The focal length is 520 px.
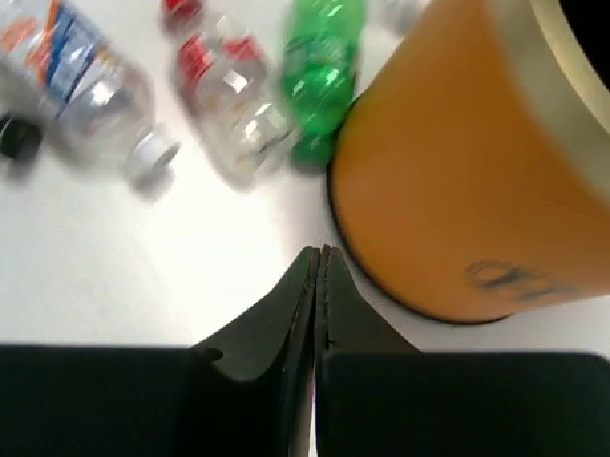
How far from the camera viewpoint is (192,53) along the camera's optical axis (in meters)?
0.376

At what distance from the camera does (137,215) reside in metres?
0.386

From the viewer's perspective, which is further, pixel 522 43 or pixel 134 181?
pixel 134 181

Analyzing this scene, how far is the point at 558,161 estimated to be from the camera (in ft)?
0.648

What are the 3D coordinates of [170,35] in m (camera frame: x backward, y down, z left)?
(-0.428, -0.159, 0.110)

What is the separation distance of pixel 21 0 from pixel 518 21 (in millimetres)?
314

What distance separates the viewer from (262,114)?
373mm

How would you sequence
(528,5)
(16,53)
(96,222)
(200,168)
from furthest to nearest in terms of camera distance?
(200,168) > (96,222) > (16,53) > (528,5)

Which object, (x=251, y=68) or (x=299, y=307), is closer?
(x=299, y=307)

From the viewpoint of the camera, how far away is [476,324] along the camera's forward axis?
422mm

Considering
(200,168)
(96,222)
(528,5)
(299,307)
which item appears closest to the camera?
(299,307)

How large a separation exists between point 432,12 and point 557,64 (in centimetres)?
11.1

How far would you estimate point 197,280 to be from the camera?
0.384 metres

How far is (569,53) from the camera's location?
0.568 ft

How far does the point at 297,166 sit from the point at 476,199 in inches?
7.77

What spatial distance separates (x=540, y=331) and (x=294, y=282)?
0.388 m

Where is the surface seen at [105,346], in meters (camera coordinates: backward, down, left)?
(-0.359, 0.078, 0.132)

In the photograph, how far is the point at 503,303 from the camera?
0.330 metres

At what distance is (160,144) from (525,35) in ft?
0.812

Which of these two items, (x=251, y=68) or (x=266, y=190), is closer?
(x=251, y=68)

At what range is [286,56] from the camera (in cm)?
41.6

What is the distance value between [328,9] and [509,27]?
244 millimetres

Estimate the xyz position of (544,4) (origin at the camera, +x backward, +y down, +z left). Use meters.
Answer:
(-0.178, -0.081, -0.086)
